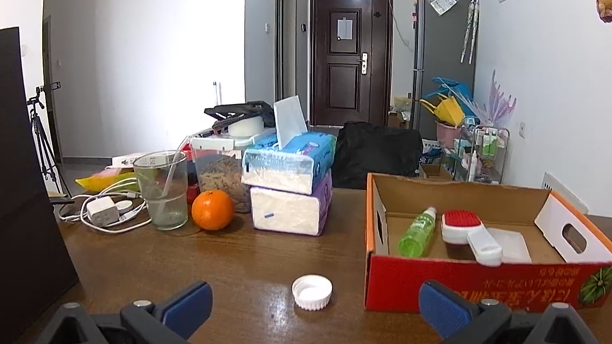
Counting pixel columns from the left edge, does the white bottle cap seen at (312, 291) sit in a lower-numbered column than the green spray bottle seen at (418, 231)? Yes
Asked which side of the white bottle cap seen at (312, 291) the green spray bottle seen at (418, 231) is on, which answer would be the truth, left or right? Right
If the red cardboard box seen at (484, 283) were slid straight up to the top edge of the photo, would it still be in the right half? Yes
